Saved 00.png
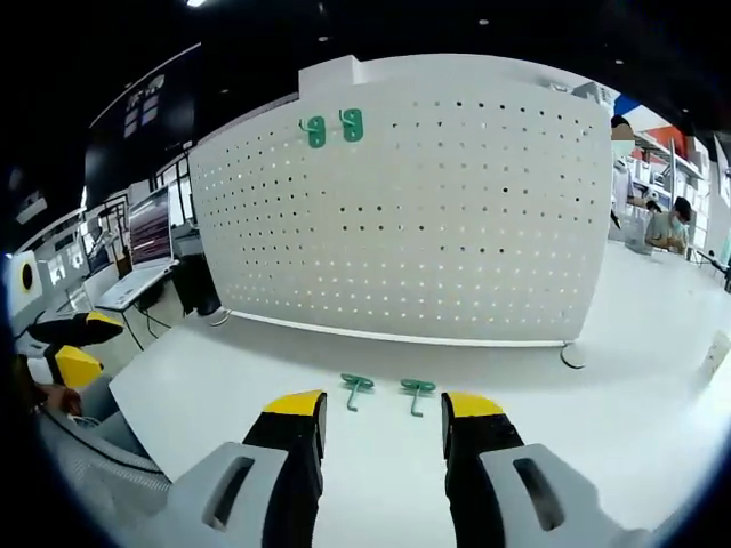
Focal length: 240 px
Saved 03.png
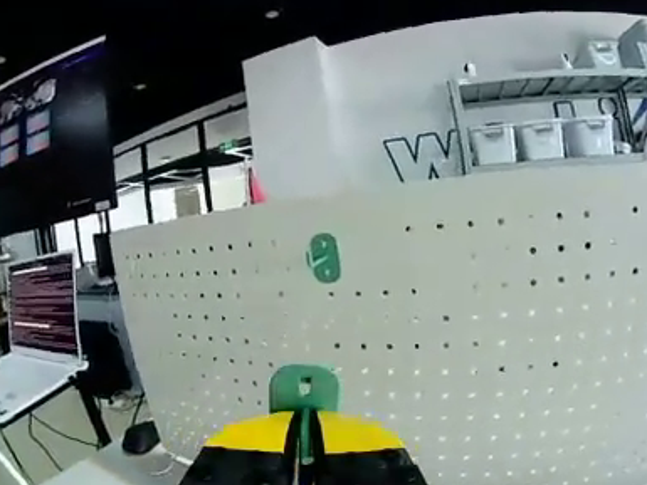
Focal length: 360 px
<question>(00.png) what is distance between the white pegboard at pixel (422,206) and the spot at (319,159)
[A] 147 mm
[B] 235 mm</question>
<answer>[A] 147 mm</answer>
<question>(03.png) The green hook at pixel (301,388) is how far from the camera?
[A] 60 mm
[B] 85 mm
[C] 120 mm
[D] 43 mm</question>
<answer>[C] 120 mm</answer>
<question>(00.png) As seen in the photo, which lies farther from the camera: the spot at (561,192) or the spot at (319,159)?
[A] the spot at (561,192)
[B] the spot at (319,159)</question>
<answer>[B] the spot at (319,159)</answer>
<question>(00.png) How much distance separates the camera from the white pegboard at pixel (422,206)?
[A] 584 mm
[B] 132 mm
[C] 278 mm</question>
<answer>[C] 278 mm</answer>
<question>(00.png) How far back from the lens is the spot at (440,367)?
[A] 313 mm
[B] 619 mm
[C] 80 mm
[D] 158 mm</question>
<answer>[A] 313 mm</answer>
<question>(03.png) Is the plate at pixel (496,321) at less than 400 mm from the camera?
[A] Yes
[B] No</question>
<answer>[A] Yes</answer>
